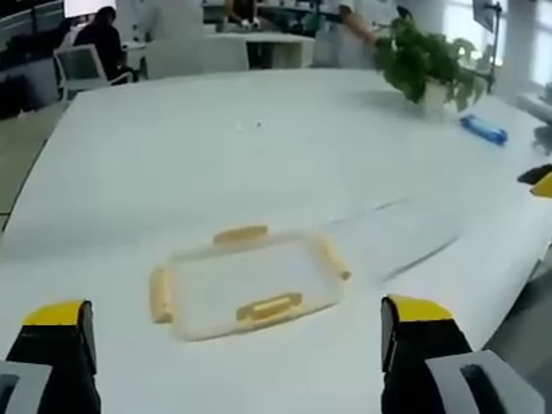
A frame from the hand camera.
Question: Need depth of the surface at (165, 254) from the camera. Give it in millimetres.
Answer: 310 millimeters.

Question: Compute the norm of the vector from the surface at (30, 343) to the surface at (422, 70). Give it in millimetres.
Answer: 921 millimeters.

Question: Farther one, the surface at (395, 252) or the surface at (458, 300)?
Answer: The surface at (395, 252).

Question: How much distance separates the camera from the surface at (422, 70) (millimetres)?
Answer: 688 millimeters.

